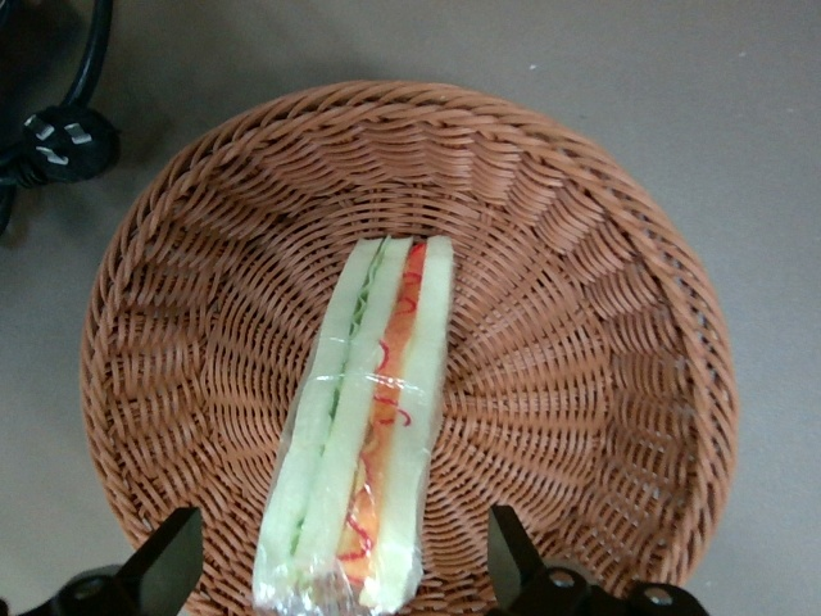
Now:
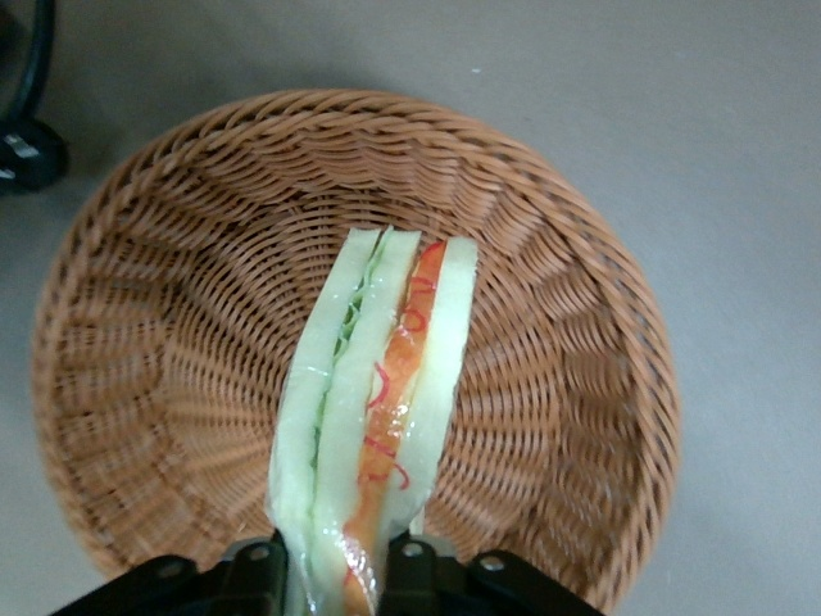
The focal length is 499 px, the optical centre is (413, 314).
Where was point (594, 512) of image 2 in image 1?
[641, 513]
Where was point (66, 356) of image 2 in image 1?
[116, 341]
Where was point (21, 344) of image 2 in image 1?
[64, 330]
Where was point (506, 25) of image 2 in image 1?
[565, 21]
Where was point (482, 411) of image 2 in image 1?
[529, 409]
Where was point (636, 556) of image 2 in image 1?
[687, 561]
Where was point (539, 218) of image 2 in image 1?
[601, 215]
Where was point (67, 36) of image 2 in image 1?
[124, 26]
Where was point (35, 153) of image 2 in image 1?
[89, 140]
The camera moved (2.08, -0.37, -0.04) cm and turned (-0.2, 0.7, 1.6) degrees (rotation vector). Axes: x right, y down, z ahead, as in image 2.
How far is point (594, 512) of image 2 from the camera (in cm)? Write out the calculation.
Match in image 1: (641, 513)
Lens distortion: small
With the camera's turn undone = (641, 513) rotated by (0.2, -0.7, -1.6) degrees = (639, 504)
Parallax in x = 639 - 594 = 45 px
Pixels from centre = 639 - 413 = 226 px
Depth = (focal length × move right - pixels from centre × move ahead) / parallax = (499 × 2.08 - 226 × (-0.04)) / 45 = (1037.92 - (-9.04)) / 45 = 1046.96 / 45 = 23.3 cm
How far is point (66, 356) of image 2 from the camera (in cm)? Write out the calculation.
Match in image 1: (116, 341)
Lens distortion: small
With the camera's turn undone = (116, 341) rotated by (0.2, -0.7, -1.6) degrees = (109, 348)
Parallax in x = 109 - 66 = 43 px
Pixels from centre = 109 - 413 = -304 px
Depth = (focal length × move right - pixels from centre × move ahead) / parallax = (499 × 2.08 - (-304) × (-0.04)) / 43 = (1037.92 - 12.16) / 43 = 1025.76 / 43 = 23.9 cm
